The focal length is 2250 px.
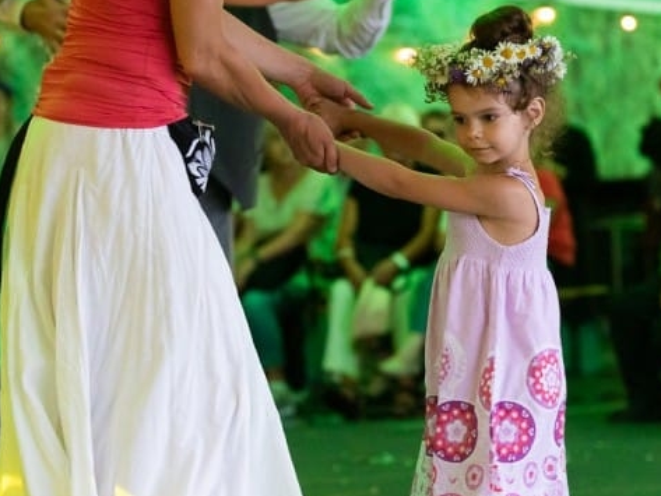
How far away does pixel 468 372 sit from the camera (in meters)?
4.15

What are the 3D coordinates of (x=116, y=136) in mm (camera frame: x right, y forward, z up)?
(-369, 3918, 194)

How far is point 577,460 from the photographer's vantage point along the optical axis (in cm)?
965

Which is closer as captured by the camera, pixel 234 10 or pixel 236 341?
pixel 236 341

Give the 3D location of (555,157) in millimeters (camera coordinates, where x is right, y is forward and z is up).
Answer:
(1463, 14579, 591)

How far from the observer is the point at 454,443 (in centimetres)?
414

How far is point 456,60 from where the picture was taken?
411cm

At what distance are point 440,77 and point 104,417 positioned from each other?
89 centimetres

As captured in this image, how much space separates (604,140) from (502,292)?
49.7 ft

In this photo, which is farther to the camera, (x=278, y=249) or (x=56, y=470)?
(x=278, y=249)

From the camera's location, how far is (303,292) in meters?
13.7

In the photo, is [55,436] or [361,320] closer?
[55,436]

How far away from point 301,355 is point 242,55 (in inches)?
394

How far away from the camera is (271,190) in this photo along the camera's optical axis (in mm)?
13817

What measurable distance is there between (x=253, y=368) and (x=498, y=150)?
0.63m

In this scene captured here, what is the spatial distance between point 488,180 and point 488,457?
0.51m

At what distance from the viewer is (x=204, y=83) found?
3874mm

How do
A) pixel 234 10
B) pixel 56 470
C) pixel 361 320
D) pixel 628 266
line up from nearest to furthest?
pixel 56 470, pixel 234 10, pixel 361 320, pixel 628 266

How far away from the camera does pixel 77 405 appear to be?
382 centimetres

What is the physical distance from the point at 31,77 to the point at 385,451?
6.91 meters

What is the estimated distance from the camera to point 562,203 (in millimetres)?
13041

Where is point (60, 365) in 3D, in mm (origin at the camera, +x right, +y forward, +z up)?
(-454, 3839, -198)

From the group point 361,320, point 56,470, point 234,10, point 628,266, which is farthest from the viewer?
point 628,266
